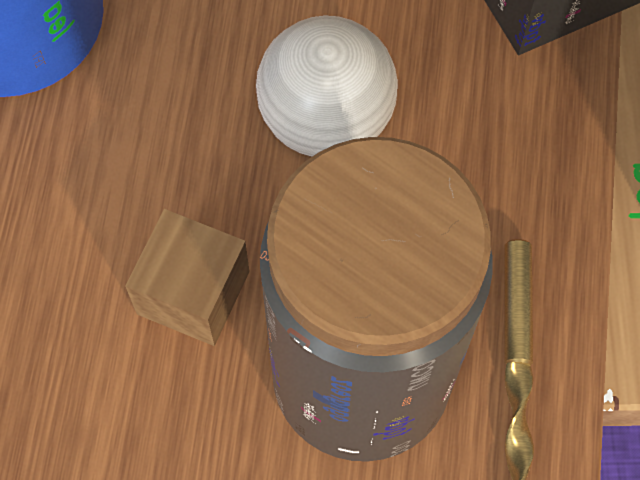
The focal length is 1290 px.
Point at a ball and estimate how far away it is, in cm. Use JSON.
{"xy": [326, 84], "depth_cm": 49.1}
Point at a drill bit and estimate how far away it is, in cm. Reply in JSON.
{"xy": [518, 353], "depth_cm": 49.7}
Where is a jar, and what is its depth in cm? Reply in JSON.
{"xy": [372, 293], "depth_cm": 36.0}
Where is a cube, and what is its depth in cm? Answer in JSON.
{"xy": [188, 277], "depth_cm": 48.3}
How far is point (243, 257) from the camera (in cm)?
49.7
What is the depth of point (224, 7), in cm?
56.6
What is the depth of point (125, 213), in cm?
53.0
